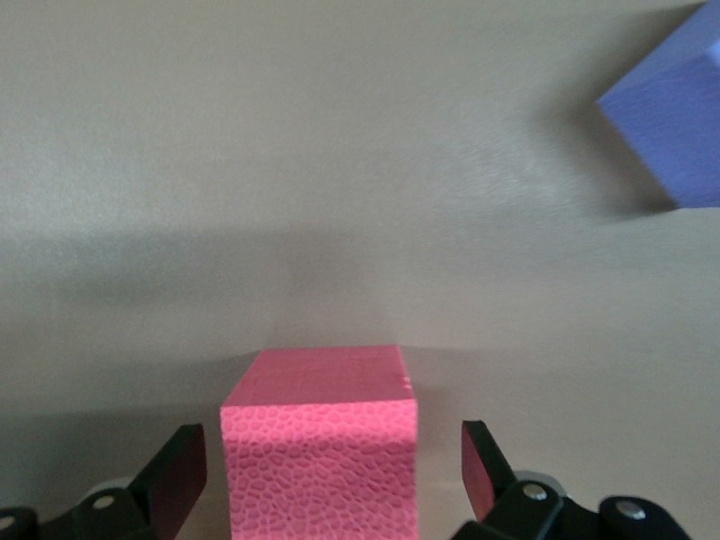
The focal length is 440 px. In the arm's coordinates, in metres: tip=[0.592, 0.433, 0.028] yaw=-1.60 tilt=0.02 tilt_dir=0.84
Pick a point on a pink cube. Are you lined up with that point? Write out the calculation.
Pink cube: pixel (320, 444)
Going straight down, the gripper lands at: (333, 430)
Offset right in the image ≈ -0.001 m
Offset up in the image ≈ 0.011 m, after correcting for the viewing angle (in raw pixels, the point is below the landing spot)
Image right, in the arm's axes = (cos(yaw), sin(yaw)) = (cos(-1.60), sin(-1.60)) = (-0.029, -1.000)
Image up, in the arm's axes = (-sin(yaw), cos(yaw)) = (1.000, -0.029)
Move = offset right * image right + offset up * image up = -0.001 * (-0.029, -1.000) + 0.011 * (1.000, -0.029) = (0.011, 0.001) m
Target = tip + move = (0.592, 0.433) + (0.011, 0.001) = (0.603, 0.434) m
Distance to move = sqrt(0.011^2 + 0.001^2) = 0.011 m
Lined up (within 0.02 m)? 0.011 < 0.02, so yes
